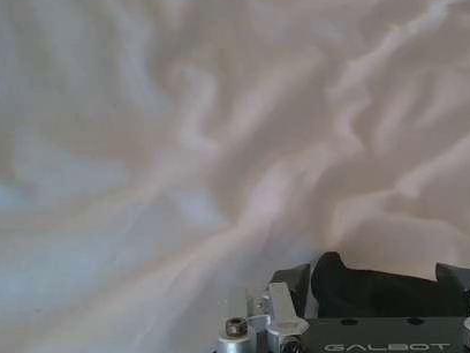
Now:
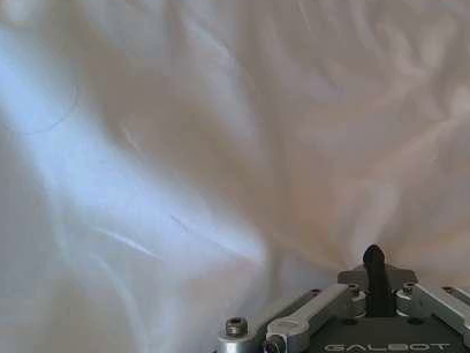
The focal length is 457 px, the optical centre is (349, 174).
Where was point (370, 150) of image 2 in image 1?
[34, 310]
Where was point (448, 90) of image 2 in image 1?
[253, 171]
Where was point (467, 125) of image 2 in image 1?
[252, 238]
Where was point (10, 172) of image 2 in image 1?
out of view
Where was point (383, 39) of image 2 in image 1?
[170, 89]
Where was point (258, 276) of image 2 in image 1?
out of view
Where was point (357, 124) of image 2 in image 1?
[35, 254]
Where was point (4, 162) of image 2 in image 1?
out of view
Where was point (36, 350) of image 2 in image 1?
out of view
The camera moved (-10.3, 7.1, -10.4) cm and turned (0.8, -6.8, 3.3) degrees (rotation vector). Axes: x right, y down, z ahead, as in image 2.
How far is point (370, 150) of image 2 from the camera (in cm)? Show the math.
Match in image 1: (34, 310)
Lens distortion: too large to triangulate
Depth ≈ 27.7 cm
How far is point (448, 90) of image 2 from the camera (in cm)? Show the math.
Match in image 1: (253, 171)
Lens distortion: small
Corrected for the turn = (253, 171) rotated by (-0.8, 6.8, -3.3) degrees = (309, 181)
Parallax in x = 309 - 448 = -139 px
Pixels from centre = 309 - 349 = -40 px
Depth = (focal length × move right - pixels from centre × move ahead) / parallax = (457 × (-10.3) - (-40) × (-10.4)) / (-139) = (-4707.1 - 416) / (-139) = -5123.1 / (-139) = 36.9 cm
